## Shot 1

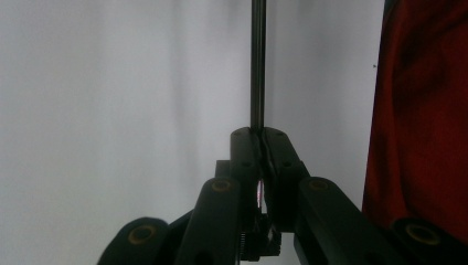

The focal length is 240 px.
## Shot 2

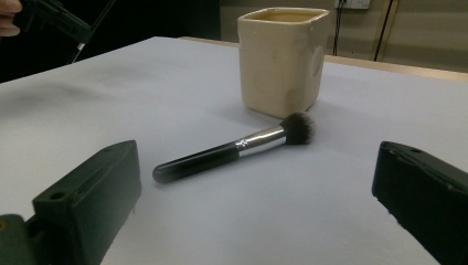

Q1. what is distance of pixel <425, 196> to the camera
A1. 7.0 cm

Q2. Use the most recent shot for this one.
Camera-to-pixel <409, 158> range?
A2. 7.5 cm

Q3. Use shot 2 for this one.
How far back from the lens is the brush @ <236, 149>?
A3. 22.5 cm

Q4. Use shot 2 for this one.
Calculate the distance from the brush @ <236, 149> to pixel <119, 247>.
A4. 12.0 cm

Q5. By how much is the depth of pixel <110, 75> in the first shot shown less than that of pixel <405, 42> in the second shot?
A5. 105.8 cm

